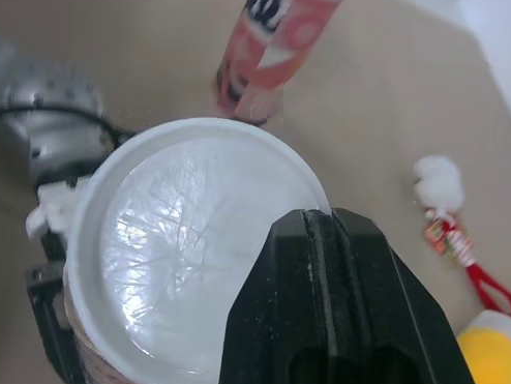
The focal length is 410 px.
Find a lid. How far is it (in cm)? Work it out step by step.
Position in the image: (178, 209)
Edge pixels: (108, 361), (251, 127)
Size in the image = √((251 − 108)² + (361 − 127)²) = 274 px
Real size ≈ 6.9 cm
Depth = focal length × real size ÷ size in the image = 410 × 6.9 ÷ 274 = 10.3 cm
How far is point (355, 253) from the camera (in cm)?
7.0
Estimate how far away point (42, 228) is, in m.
0.220
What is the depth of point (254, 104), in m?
0.363
